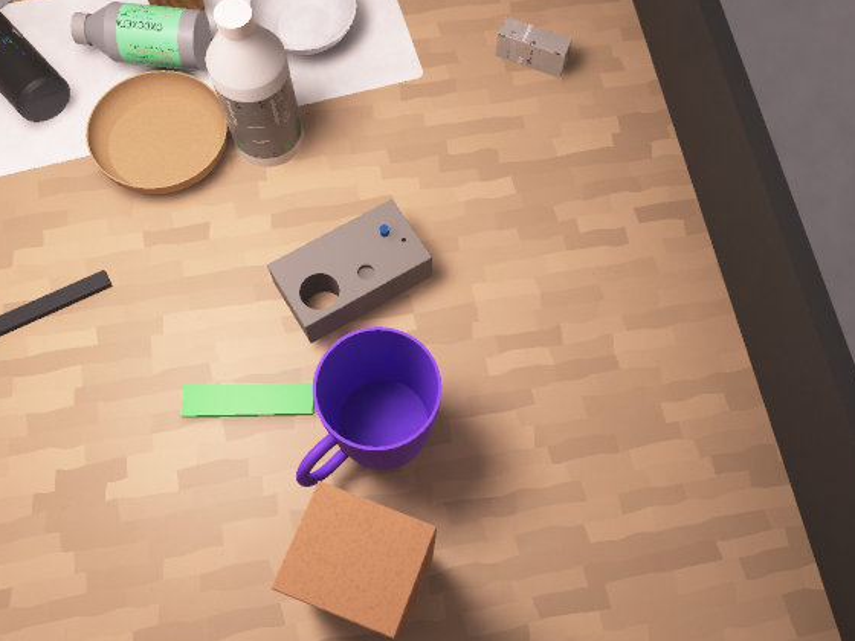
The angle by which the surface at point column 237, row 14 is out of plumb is 90 degrees.
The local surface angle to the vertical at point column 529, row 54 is 0 degrees.
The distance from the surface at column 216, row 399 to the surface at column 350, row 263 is 166 mm.
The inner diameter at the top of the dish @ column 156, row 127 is 128 mm.
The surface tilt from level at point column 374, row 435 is 0 degrees.
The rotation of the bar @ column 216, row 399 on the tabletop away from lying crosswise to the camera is 1 degree.
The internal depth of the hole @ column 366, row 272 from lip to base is 7 mm.
